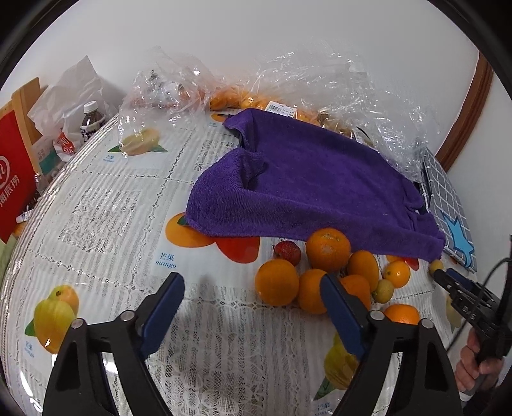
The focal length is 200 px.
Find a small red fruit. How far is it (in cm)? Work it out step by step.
Position in the image: (287, 250)
Edge pixels: (275, 245), (300, 257)
Size in the image = sqrt((300 - 275)^2 + (257 - 245)^2) = 28 px
Actual size ≈ 2.3 cm
Distance = focal length * actual size / size in the image = 200 * 2.3 / 28 = 16.4 cm
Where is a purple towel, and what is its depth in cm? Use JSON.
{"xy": [297, 178], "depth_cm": 24.0}
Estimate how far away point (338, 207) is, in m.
0.227
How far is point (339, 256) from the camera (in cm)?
15.5
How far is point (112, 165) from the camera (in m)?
0.193
